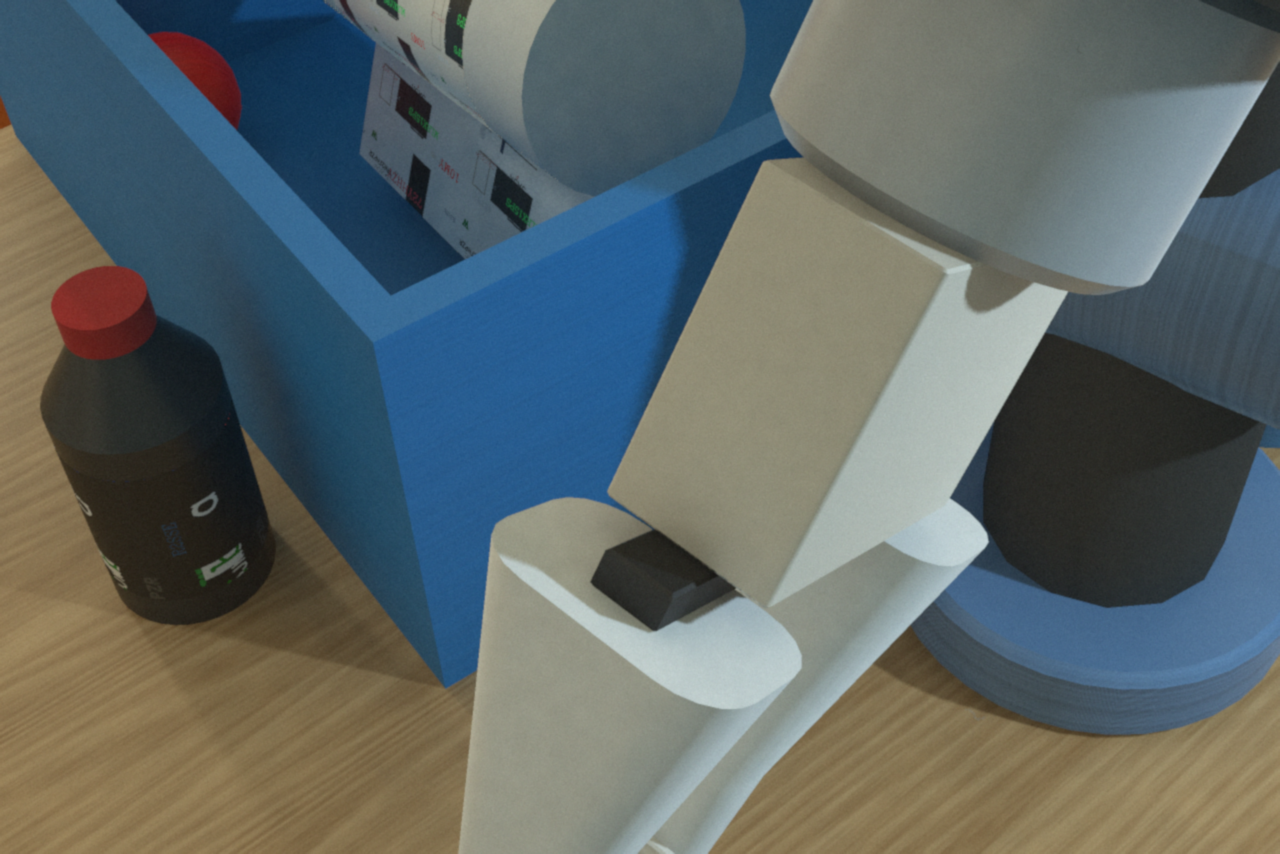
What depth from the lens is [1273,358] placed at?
1.420 ft

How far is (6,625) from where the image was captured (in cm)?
61.4

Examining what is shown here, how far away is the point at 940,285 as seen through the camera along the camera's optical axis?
0.631ft

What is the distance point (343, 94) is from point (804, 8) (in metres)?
0.238

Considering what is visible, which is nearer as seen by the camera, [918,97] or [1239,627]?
[918,97]

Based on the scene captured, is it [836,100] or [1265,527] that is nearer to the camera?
[836,100]

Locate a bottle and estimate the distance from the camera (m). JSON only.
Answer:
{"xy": [154, 453], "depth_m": 0.547}

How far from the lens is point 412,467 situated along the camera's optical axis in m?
0.506

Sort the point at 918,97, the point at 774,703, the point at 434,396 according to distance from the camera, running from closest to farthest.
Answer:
the point at 918,97 → the point at 774,703 → the point at 434,396

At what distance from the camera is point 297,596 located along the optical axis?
0.619 metres

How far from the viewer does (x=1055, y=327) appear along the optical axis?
48.1 centimetres

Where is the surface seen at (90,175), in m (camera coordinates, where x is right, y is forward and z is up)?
(-0.229, 0.700, 0.105)

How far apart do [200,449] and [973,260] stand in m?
0.405

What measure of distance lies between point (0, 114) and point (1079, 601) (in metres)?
1.377

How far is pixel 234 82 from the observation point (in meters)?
0.768

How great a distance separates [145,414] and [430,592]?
4.26 inches

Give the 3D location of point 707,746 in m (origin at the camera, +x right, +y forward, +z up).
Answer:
(0.008, 0.205, -0.039)

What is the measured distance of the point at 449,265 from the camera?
736mm
